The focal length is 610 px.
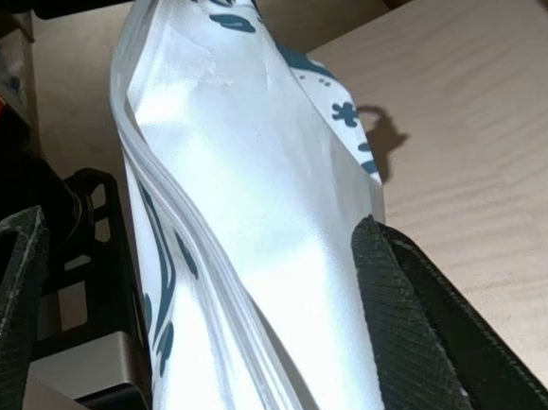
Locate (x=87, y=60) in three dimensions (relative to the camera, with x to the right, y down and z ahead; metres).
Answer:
(-0.633, -0.493, 2.027)

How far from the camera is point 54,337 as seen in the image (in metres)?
0.55

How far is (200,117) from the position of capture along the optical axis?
150 millimetres

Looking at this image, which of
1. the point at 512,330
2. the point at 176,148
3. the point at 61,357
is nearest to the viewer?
the point at 176,148

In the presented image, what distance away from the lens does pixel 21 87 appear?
2000 mm

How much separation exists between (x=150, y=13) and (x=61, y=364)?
44.3 centimetres

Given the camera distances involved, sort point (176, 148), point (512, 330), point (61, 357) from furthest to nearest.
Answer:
point (61, 357)
point (512, 330)
point (176, 148)

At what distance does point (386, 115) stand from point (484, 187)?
0.09 meters

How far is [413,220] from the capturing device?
0.39 m

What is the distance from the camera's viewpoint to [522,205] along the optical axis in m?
0.38

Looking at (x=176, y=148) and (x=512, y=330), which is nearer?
(x=176, y=148)

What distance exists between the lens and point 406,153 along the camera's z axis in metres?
0.42

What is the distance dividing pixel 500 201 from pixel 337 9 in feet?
4.90

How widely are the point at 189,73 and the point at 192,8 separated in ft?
0.07

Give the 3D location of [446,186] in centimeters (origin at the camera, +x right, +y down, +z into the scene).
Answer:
(10.0, -1.1, 40.0)

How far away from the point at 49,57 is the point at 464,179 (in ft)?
6.73

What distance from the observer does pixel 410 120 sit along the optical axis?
44.0cm

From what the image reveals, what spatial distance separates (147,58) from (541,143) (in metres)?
0.30

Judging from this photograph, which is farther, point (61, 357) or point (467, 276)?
point (61, 357)

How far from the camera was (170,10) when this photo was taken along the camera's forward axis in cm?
16.1

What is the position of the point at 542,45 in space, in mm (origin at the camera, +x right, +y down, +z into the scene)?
(166, -100, 438)

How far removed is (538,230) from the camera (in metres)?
0.36
